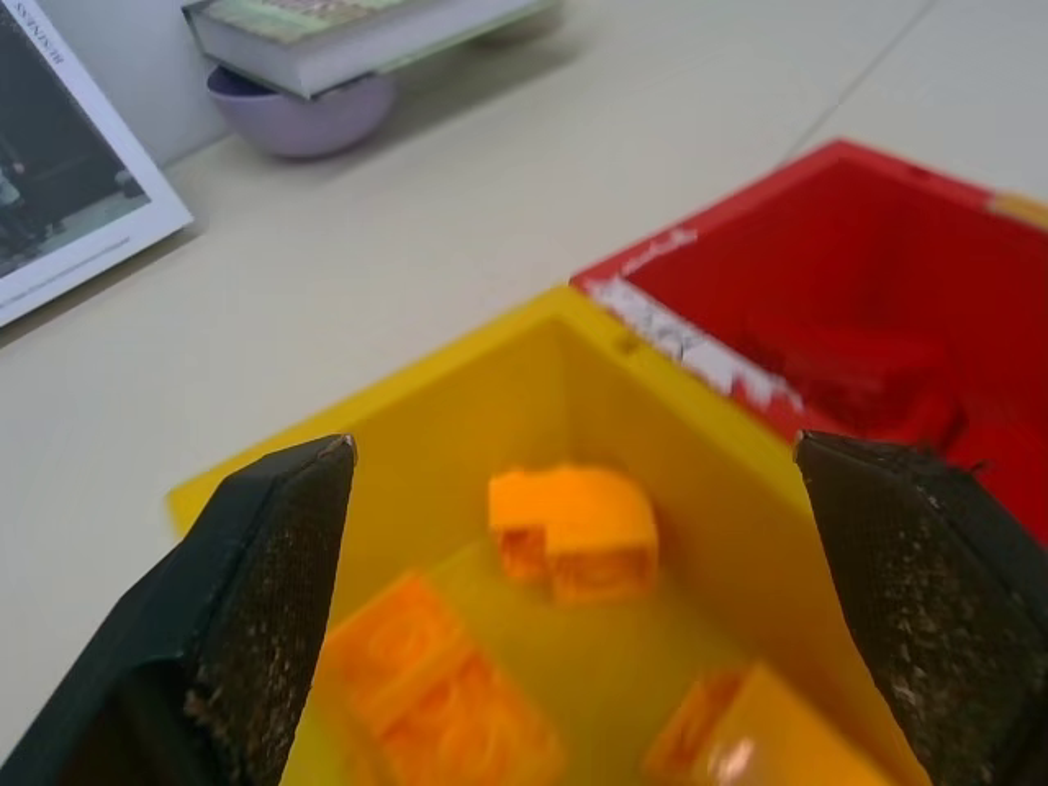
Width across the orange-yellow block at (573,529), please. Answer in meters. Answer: 0.047 meters
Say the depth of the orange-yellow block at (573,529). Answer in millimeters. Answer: 179 millimeters
